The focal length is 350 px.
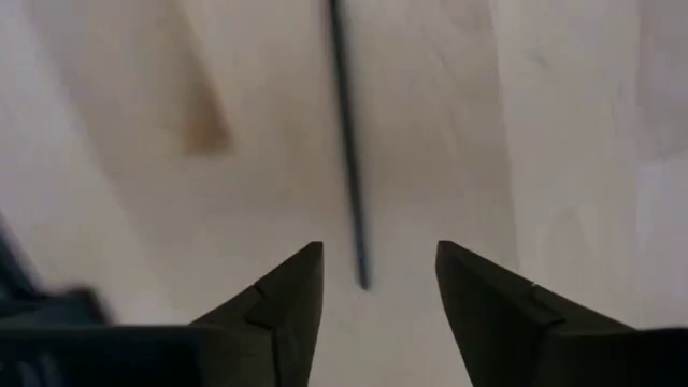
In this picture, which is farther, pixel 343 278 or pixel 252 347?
pixel 343 278

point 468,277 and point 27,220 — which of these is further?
point 27,220

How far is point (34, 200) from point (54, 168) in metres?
0.015

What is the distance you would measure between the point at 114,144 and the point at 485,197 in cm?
13.6

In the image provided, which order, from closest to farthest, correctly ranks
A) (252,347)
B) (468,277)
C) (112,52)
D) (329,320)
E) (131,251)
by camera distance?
(252,347) → (468,277) → (112,52) → (131,251) → (329,320)

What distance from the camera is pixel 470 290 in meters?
0.082

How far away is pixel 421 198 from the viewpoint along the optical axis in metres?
0.136

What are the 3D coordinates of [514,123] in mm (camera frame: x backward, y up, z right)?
(-128, 27, 62)

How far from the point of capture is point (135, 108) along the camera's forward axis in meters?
0.113

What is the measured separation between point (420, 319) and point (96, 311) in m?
0.136

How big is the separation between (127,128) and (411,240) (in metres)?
0.110

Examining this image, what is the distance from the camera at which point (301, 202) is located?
13.2cm

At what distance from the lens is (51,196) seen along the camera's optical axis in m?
0.121

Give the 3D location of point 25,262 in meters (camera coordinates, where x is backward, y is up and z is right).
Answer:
(-0.129, -0.025, -0.119)

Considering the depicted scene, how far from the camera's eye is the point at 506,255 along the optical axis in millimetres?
150

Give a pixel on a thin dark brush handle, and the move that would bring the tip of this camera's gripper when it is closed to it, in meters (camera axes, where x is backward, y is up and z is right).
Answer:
[346, 140], offset (-0.015, 0.038, -0.010)

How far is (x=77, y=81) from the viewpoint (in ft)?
0.357

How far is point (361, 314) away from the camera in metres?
0.154
